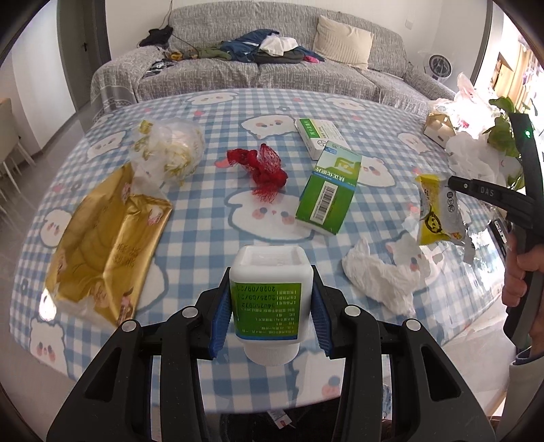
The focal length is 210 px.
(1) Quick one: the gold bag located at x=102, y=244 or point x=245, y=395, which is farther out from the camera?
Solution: the gold bag located at x=102, y=244
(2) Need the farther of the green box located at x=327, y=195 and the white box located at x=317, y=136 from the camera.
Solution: the white box
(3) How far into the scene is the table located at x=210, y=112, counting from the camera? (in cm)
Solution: 37.0 cm
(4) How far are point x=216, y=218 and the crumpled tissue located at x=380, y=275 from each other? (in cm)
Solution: 17.7 cm
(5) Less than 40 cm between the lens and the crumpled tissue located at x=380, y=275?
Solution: yes
